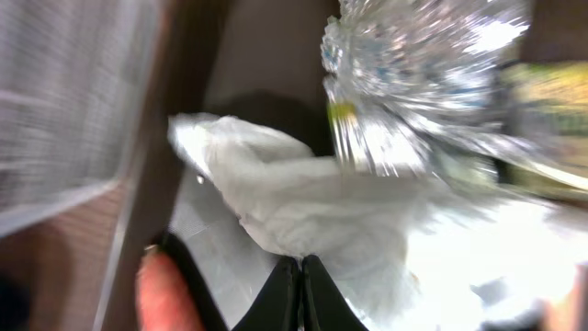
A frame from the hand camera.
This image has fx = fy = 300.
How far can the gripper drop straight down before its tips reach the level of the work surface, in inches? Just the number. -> 0.9
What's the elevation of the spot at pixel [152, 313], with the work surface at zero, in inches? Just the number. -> 0.7
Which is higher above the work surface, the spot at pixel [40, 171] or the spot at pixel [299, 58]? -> spot at pixel [40, 171]
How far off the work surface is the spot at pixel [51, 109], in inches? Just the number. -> 1.9
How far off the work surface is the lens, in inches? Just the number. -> 4.5
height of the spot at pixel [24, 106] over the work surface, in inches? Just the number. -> 2.1
